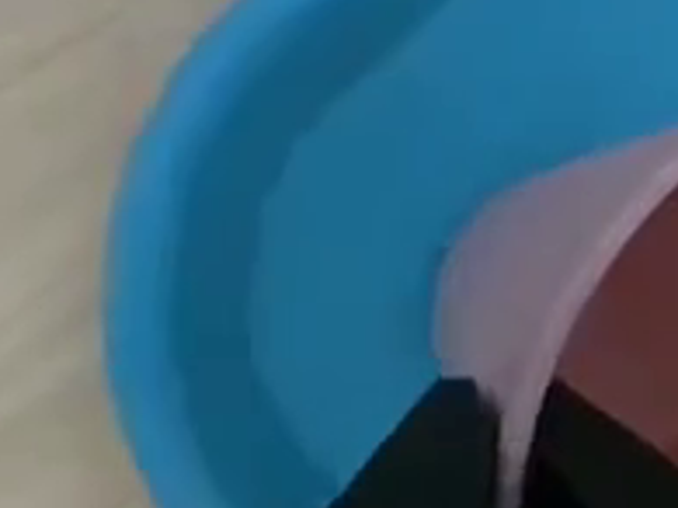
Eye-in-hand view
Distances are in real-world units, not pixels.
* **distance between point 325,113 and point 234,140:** 2 cm
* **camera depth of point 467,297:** 16 cm
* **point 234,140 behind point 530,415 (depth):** 10 cm
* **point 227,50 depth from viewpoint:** 18 cm
